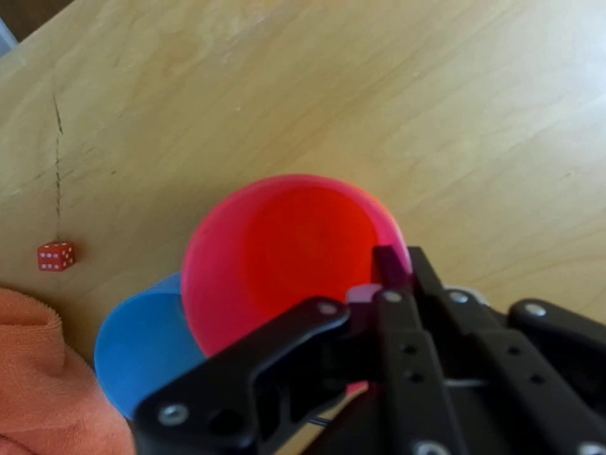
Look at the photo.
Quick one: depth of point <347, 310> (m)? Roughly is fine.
0.12 m
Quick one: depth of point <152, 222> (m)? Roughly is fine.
0.30 m
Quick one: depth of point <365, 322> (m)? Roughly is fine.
0.12 m
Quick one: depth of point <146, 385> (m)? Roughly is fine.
0.24 m
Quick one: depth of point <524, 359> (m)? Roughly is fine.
0.09 m
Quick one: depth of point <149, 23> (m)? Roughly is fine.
0.27 m
